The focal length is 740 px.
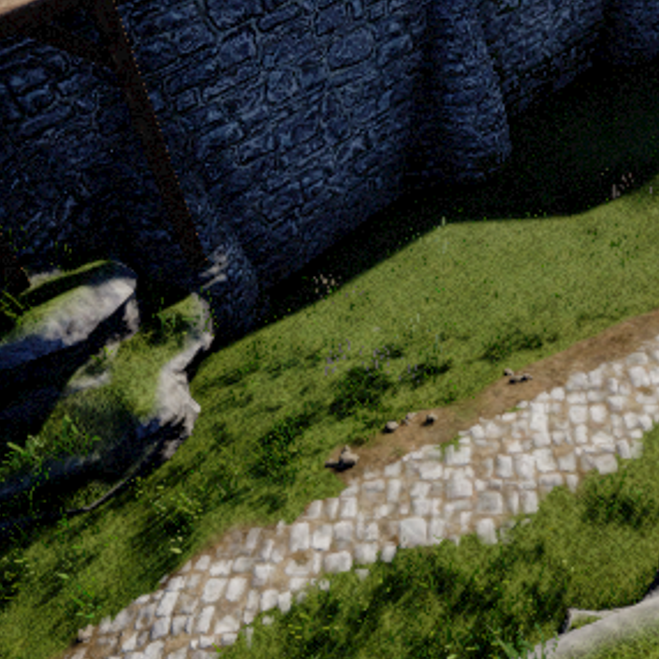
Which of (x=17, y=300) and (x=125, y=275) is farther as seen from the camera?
(x=125, y=275)

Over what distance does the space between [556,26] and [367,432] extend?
14.5 m

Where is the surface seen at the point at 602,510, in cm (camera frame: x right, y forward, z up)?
(413, 1105, -266)

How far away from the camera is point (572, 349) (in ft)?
45.8

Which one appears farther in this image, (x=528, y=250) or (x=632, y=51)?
(x=632, y=51)

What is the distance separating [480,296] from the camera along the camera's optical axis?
16096 mm

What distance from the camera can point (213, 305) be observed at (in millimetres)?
16152

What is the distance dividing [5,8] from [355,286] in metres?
8.30

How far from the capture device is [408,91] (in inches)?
718

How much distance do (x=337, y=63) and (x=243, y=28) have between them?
107 inches

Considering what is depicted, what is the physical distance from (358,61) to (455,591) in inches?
455

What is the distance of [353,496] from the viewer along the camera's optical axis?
39.4 feet

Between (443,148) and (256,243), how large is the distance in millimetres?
5737

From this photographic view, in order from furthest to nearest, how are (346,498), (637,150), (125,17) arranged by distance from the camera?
(637,150)
(125,17)
(346,498)

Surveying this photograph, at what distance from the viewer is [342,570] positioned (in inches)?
442

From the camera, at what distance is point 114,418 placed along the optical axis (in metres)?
13.8

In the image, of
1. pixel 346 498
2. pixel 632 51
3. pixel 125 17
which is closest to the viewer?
pixel 346 498

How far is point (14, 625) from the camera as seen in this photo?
12.6m

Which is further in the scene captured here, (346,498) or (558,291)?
(558,291)

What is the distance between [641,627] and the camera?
6198mm

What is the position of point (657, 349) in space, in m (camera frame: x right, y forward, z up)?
(5.97, 12.85, -0.34)

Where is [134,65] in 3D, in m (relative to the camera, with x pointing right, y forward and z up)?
(-3.14, 12.13, 4.37)

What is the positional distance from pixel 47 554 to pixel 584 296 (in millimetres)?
10921
